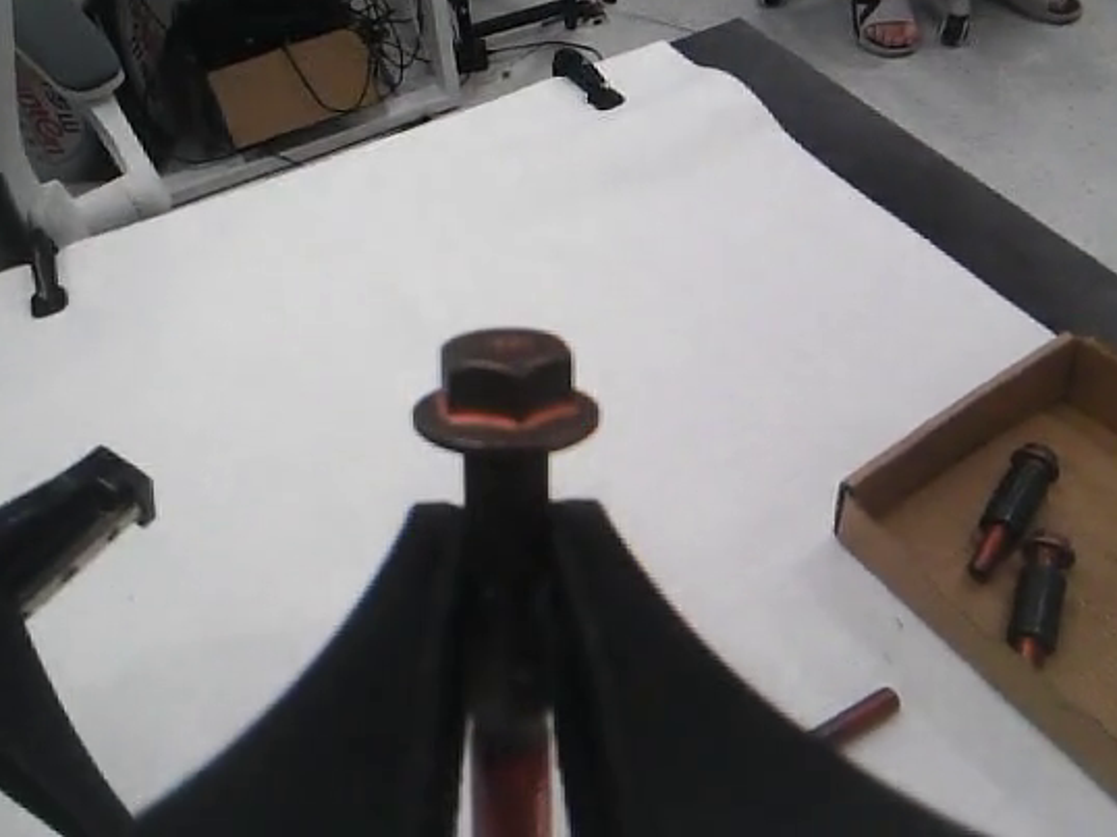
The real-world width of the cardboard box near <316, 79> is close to 0.15 m.
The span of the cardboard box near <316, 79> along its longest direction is 0.30 m.
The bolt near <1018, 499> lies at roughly 0.46 m from the camera.
